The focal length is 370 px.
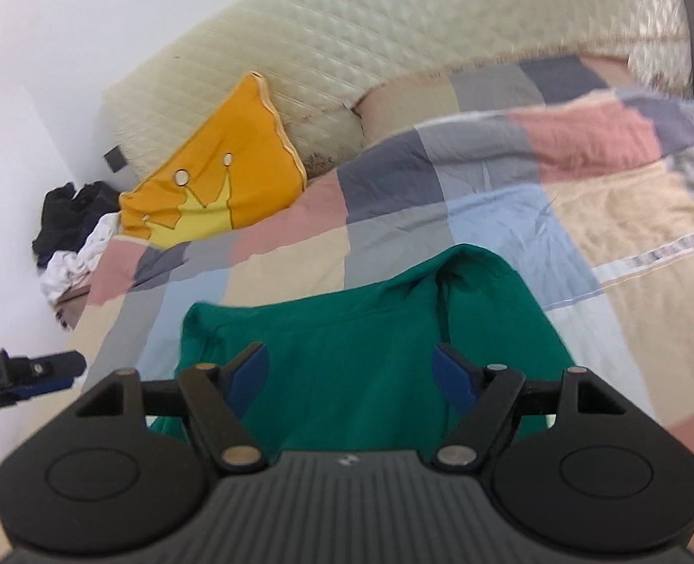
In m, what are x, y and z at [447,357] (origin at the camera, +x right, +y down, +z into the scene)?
(0.034, 0.025, 0.118)

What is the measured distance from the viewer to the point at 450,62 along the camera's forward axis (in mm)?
743

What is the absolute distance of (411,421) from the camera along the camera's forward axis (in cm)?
29.1

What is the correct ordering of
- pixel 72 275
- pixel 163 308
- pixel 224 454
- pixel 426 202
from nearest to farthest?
1. pixel 224 454
2. pixel 426 202
3. pixel 163 308
4. pixel 72 275

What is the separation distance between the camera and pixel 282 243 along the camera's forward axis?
26.20 inches

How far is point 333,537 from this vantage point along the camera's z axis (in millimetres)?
42

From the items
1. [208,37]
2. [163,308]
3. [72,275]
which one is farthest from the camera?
[72,275]

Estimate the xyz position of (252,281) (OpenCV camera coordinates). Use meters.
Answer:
(-0.164, 0.000, 0.624)

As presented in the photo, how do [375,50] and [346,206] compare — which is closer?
[346,206]

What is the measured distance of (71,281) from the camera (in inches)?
41.06

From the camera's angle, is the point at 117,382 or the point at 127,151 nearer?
the point at 117,382

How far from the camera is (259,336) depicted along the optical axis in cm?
41.9

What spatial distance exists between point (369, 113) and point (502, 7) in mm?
436

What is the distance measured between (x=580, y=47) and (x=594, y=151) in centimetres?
43.5

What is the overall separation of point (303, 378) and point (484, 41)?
0.833 m

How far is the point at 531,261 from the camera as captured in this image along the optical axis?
1.422 ft

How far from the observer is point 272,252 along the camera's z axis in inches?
25.90

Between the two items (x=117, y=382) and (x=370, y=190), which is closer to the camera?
(x=117, y=382)

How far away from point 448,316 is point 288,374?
17.6cm

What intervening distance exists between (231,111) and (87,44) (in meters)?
0.762

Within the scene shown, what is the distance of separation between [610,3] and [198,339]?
45.53 inches

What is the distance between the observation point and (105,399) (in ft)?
0.244

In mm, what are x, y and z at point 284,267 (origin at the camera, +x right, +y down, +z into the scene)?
(-105, -24, 613)
